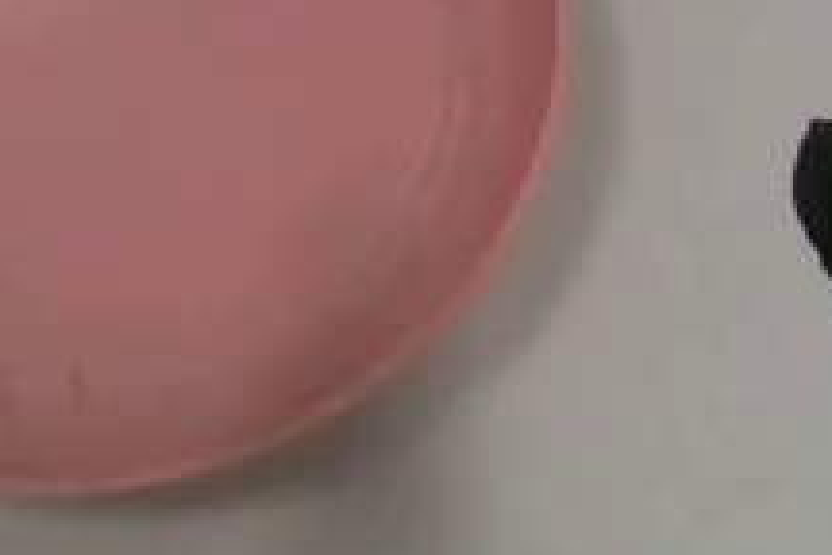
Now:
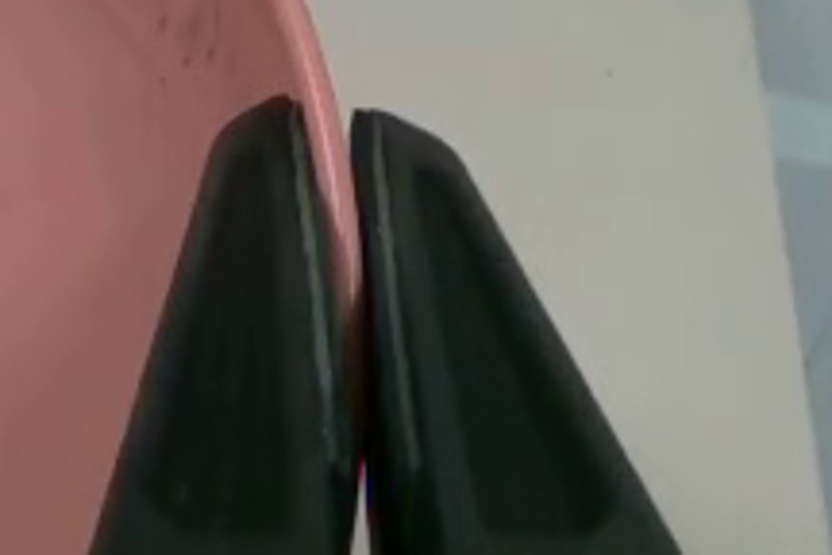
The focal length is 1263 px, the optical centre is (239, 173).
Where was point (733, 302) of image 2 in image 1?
out of view
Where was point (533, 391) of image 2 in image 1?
on the gripper
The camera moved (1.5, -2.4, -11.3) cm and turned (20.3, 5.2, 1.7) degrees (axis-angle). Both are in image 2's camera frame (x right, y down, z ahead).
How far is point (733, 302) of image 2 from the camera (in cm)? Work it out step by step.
Match in image 1: out of view, so can't triangulate
Estimated depth ≈ 43.5 cm
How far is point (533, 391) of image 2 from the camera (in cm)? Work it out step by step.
Match in image 1: it moves with the camera, so can't triangulate
Estimated depth ≈ 8.8 cm
